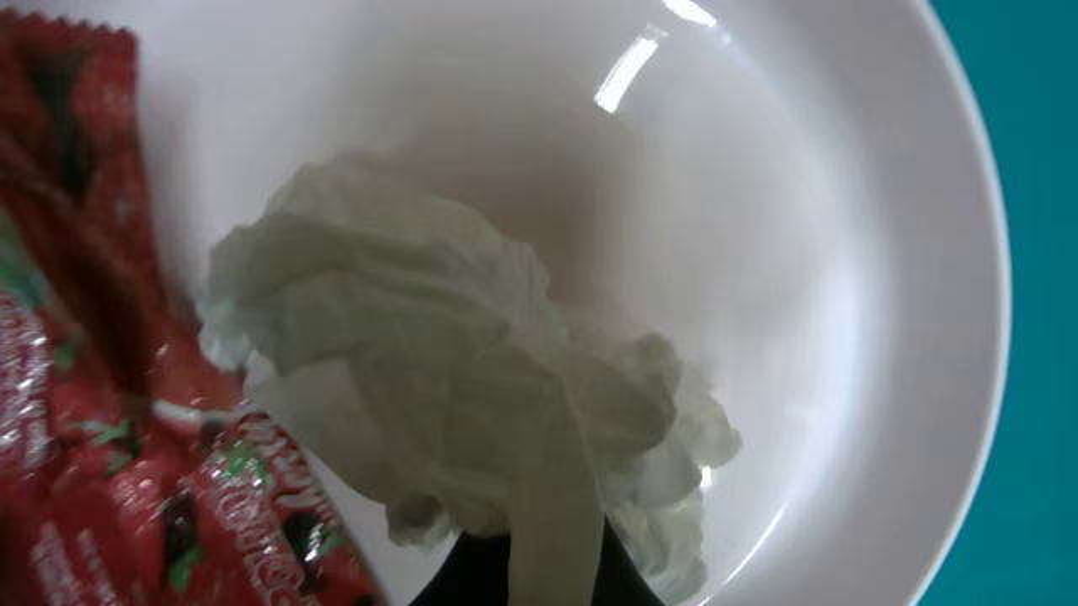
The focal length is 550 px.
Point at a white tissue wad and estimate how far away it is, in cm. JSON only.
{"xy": [511, 423], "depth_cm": 8.4}
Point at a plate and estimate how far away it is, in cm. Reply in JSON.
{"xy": [725, 148], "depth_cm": 9.1}
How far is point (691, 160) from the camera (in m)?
0.09
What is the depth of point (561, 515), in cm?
7.5
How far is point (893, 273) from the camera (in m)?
0.09
